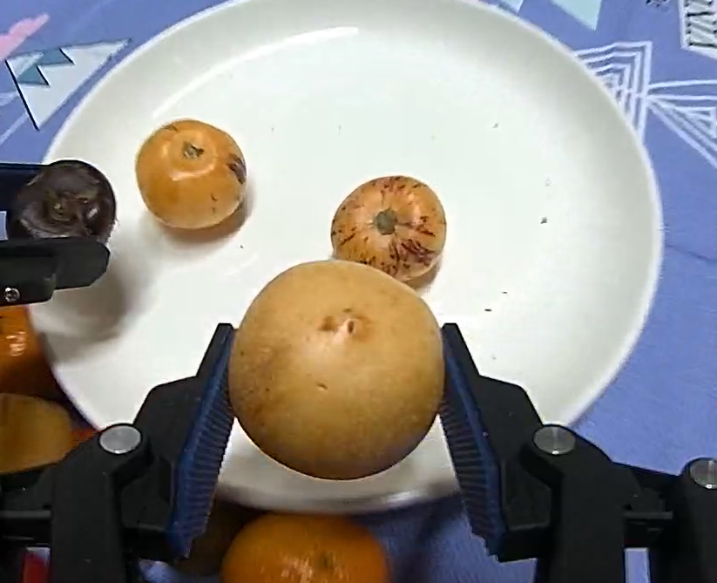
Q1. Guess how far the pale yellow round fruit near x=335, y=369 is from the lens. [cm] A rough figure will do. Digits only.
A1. 9

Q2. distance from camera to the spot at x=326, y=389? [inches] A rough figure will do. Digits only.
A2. 4

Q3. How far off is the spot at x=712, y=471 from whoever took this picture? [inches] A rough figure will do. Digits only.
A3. 3

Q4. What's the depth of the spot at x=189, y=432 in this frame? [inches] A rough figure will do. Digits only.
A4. 3

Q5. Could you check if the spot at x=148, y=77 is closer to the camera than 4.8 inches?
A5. Nope

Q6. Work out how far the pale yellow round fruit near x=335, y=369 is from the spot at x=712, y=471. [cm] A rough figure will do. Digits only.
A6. 7

